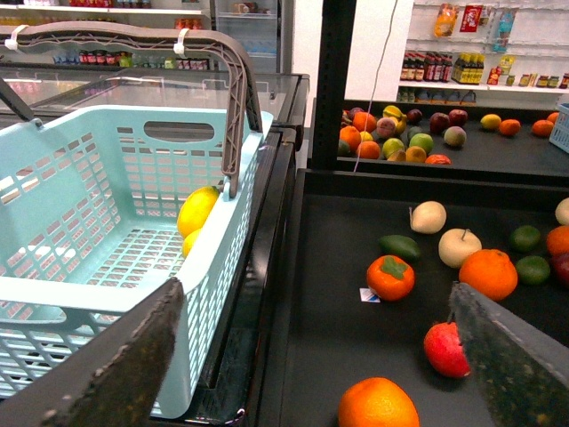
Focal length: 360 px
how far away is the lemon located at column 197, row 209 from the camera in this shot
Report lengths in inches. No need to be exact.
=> Roughly 20 inches.
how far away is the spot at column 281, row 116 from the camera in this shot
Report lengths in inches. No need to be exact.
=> Roughly 45 inches.
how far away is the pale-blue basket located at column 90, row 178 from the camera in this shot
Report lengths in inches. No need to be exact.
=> Roughly 19 inches.
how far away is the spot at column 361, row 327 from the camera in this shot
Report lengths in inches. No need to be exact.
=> Roughly 24 inches.
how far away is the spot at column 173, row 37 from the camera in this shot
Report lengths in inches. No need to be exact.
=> Roughly 11 inches.
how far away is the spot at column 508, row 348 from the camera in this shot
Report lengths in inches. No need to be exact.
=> Roughly 3 inches.
